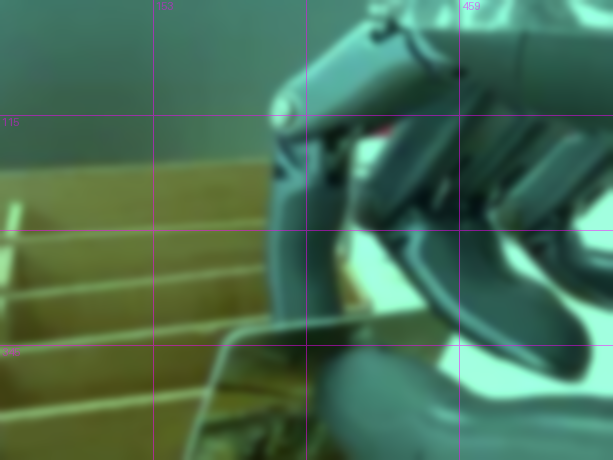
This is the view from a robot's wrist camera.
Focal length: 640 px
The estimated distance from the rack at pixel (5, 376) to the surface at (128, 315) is 3.8 centimeters.
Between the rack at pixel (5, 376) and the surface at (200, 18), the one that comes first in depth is the rack at pixel (5, 376).
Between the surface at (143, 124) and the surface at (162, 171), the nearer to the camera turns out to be the surface at (162, 171).
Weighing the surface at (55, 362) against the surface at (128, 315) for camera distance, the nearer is the surface at (55, 362).
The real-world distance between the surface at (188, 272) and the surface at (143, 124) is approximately 13.8 centimeters.
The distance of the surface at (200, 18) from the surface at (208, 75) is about 2.7 centimeters.
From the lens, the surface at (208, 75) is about 31.8 centimeters away.
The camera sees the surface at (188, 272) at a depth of 20.4 centimeters.
